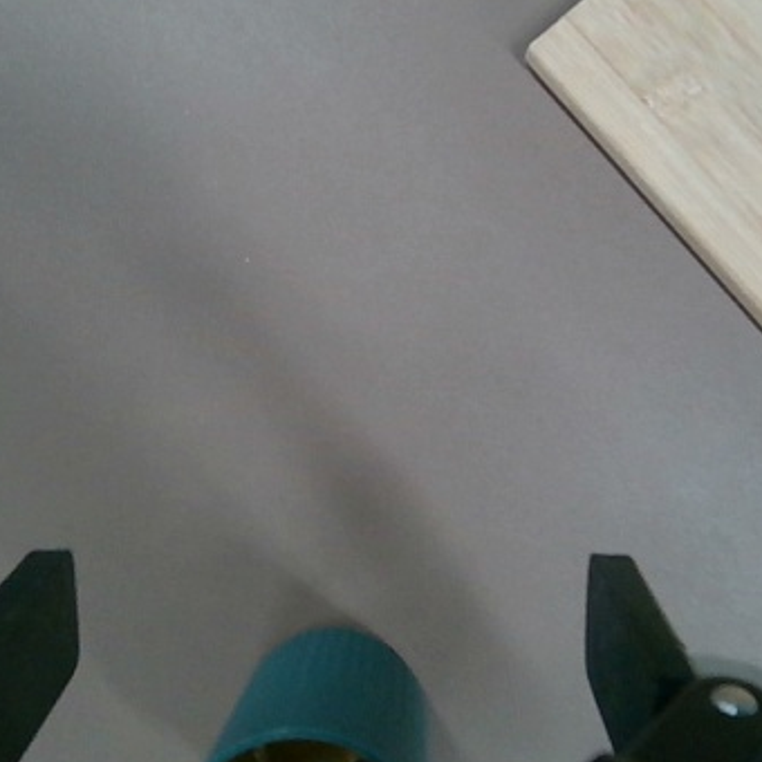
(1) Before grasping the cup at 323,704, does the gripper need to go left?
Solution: yes
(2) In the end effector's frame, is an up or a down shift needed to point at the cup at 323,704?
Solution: down
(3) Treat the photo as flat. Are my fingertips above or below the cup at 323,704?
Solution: above
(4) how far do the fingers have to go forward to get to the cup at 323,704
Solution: 4.5 inches
